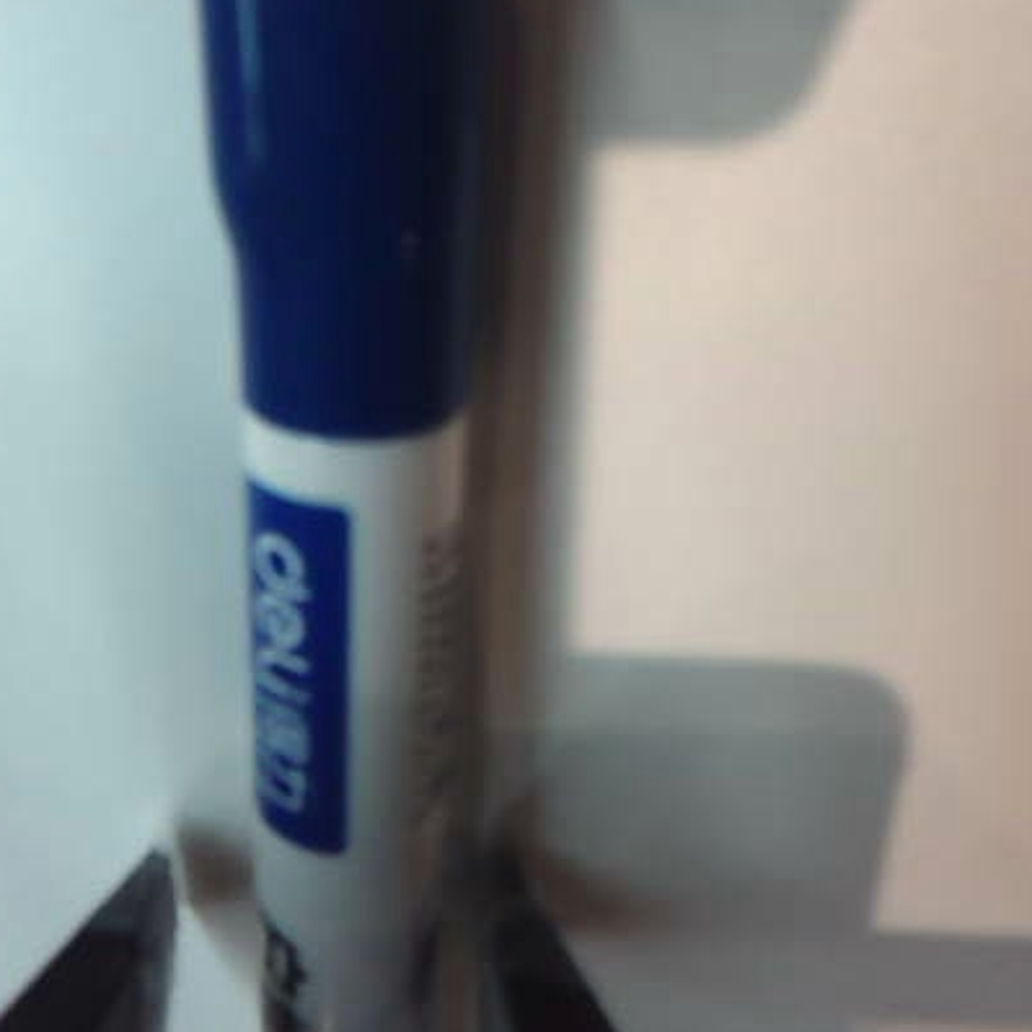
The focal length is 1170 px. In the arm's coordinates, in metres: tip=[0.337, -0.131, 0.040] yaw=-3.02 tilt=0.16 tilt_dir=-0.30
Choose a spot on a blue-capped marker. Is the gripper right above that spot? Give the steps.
Blue-capped marker: pixel (347, 453)
Spot straight below the gripper: (328, 898)
Gap right in the picture ≈ 0.003 m
Gap up in the picture ≈ 0.042 m
Picture right, in the arm's axes = (cos(yaw), sin(yaw)) = (cos(-3.02), sin(-3.02)) = (-0.993, -0.121)
Picture up, in the arm's axes = (-sin(yaw), cos(yaw)) = (0.121, -0.993)
Move = gap right · picture right + gap up · picture up = 0.003 · (-0.993, -0.121) + 0.042 · (0.121, -0.993) = (0.002, -0.042) m
New position = tip + move = (0.337, -0.131) + (0.002, -0.042) = (0.339, -0.173) m
Length of the move = √(0.002² + (-0.042)²) = 0.042 m
Lined up (within 0.02 m)? 0.042 ≥ 0.02, so no
